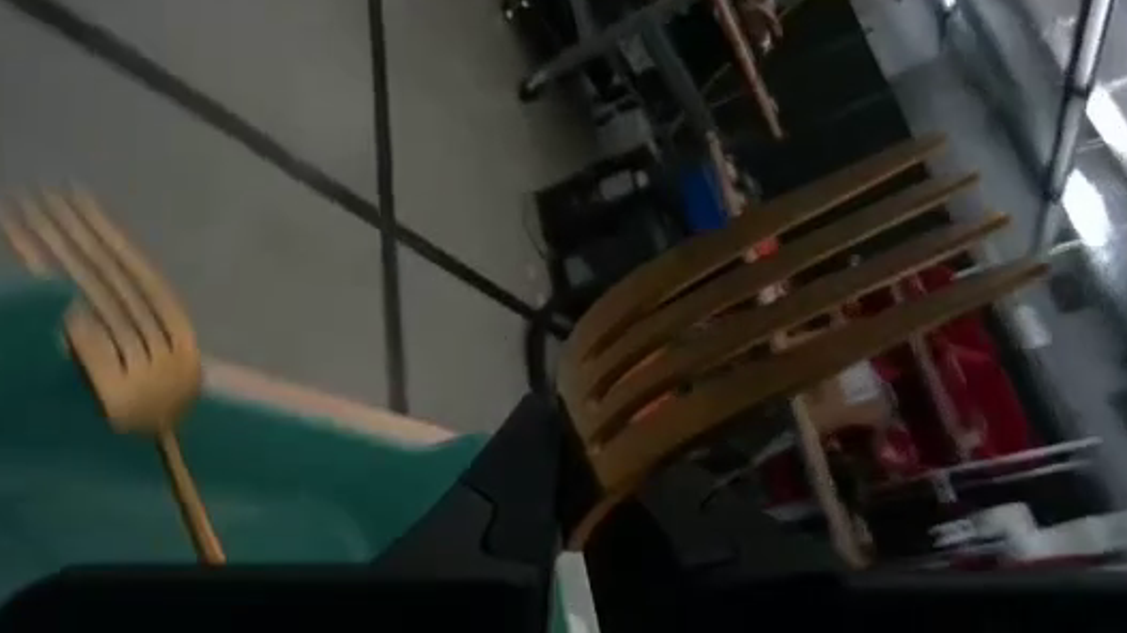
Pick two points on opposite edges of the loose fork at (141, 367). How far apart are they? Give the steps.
True size ≈ 2.5 cm
Opposite edges: (95, 393), (196, 338)
Size in pixels = √((196 − 95)² + (393 − 338)²) = 115 px
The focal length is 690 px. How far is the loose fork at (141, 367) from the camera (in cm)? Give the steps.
Distance from the camera = focal length × true size ÷ size in pixels = 690 × 2.5 ÷ 115 = 15.0 cm
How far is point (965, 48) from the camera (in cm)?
387.3
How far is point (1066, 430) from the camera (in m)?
3.29
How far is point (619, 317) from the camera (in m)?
0.08
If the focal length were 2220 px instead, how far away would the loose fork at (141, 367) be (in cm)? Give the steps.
Distance from the camera = focal length × true size ÷ size in pixels = 2220 × 2.5 ÷ 115 = 48.3 cm
